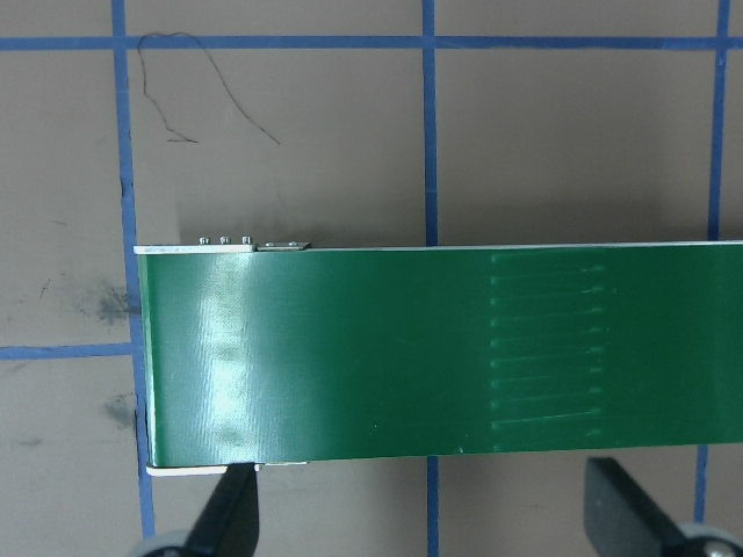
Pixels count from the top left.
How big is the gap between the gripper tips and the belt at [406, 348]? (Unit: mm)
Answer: 220mm.
